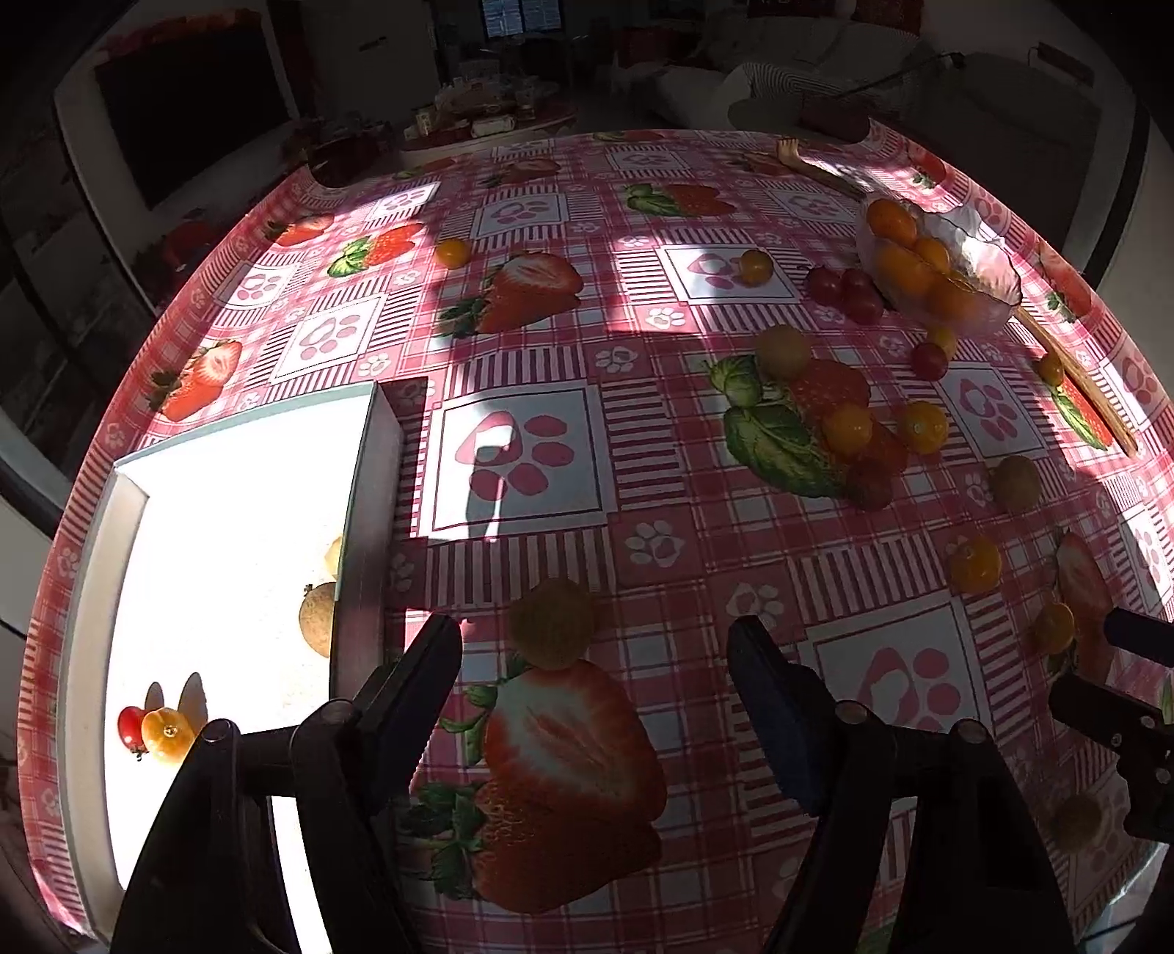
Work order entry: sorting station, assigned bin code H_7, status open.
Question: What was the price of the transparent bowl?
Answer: The photo cannot show its price.

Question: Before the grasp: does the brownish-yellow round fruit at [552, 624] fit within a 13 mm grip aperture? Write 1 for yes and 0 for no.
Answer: 0

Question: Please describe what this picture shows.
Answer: A dark gripper is held over a table with a strawberry-and-paw-print tablecloth, on which small round fruits, a clear bowl of orange fruits and an open white box are placed.

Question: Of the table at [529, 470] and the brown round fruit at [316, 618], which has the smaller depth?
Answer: The brown round fruit

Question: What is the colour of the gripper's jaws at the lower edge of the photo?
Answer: Black or very dark

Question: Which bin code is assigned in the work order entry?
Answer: The assigned bin code is H_7.

